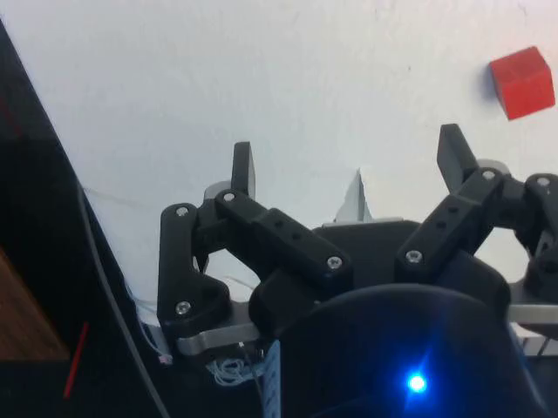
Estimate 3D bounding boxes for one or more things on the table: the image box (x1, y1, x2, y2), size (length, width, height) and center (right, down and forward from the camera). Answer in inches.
- red cube: [490, 46, 555, 119], [2.0, 1.9, 1.9], [10.0, -5.3, 22.4] in

